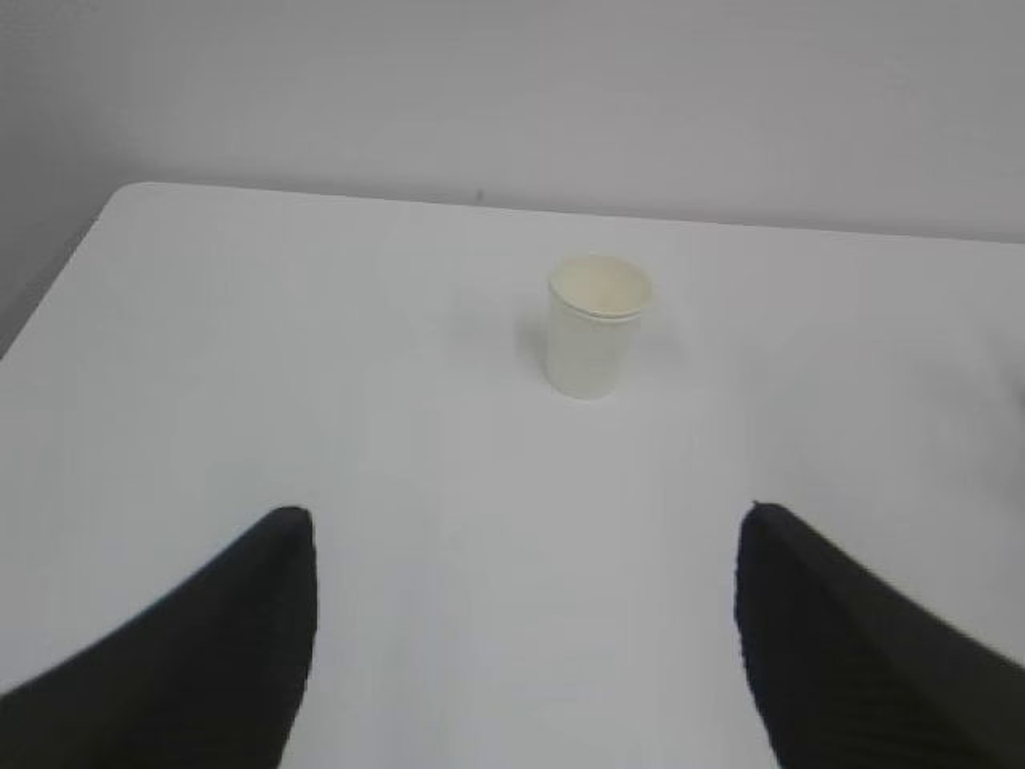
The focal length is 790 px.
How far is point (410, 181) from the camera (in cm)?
75.3
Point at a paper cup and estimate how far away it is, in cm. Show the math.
Pixel: (599, 292)
Edge pixels: (595, 397), (602, 254)
Size in pixels = √((602 − 595)² + (397 − 254)²) = 143 px
Real size ≈ 10.2 cm
Depth = focal length × real size / size in pixels = 790 × 10.2 / 143 = 56.3 cm
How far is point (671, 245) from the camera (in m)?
0.740
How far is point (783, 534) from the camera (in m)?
0.100
